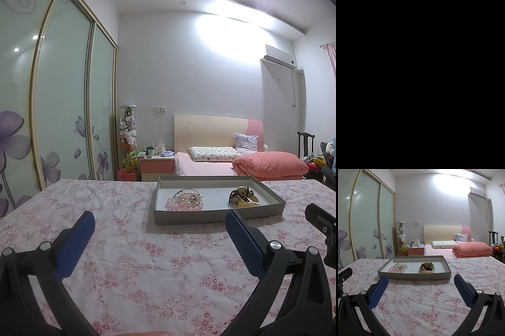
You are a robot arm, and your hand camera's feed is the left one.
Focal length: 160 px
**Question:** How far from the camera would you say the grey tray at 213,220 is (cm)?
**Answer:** The depth is 31.5 centimeters.

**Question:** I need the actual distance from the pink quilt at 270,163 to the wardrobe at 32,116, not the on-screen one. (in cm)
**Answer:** Somewhere around 178.5 centimeters.

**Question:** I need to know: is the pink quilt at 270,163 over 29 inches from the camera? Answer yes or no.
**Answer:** yes

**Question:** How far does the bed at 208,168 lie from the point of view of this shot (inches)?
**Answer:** About 66.6 inches.

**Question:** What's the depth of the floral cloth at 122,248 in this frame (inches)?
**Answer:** The floral cloth at 122,248 sits about 9.6 inches away.

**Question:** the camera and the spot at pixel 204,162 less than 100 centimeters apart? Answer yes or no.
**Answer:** no

